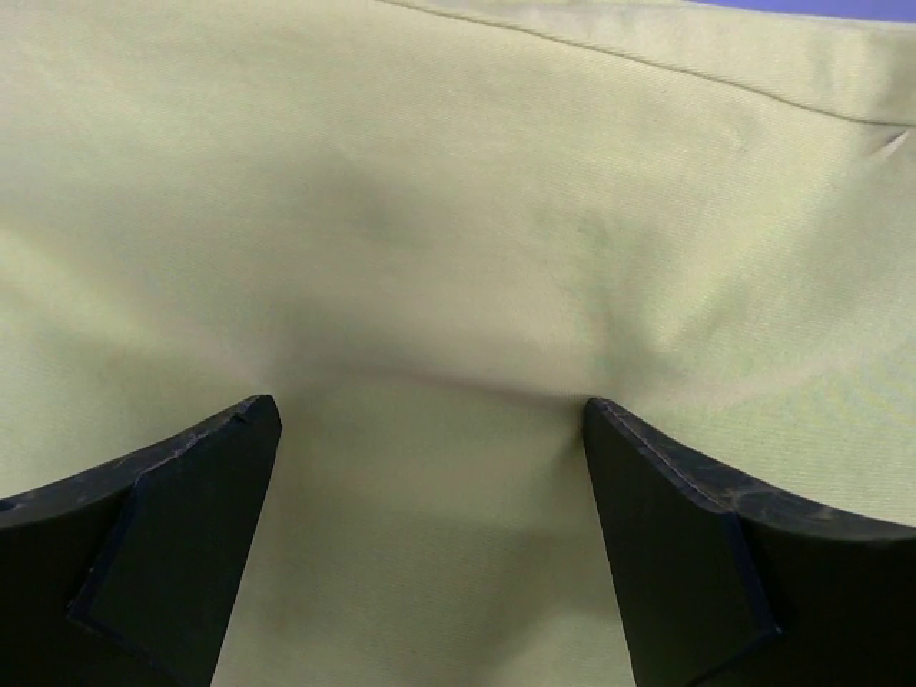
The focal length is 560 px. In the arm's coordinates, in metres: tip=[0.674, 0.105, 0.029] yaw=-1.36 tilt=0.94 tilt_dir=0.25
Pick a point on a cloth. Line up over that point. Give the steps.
Cloth: pixel (431, 225)
Spot straight below the gripper: (428, 411)
Gap right in the picture ≈ 0.001 m
Gap up in the picture ≈ 0.051 m
Picture right, in the arm's axes = (cos(yaw), sin(yaw)) = (cos(-1.36), sin(-1.36)) = (0.209, -0.978)
Picture up, in the arm's axes = (-sin(yaw), cos(yaw)) = (0.978, 0.209)
Move = gap right × picture right + gap up × picture up = 0.001 × (0.209, -0.978) + 0.051 × (0.978, 0.209) = (0.050, 0.010) m
Goal = tip + move = (0.674, 0.105) + (0.050, 0.010) = (0.724, 0.115) m
Distance to move = √(0.050² + 0.010²) = 0.051 m
Lined up already (within 0.02 m)? 0.051 ≥ 0.02, so no
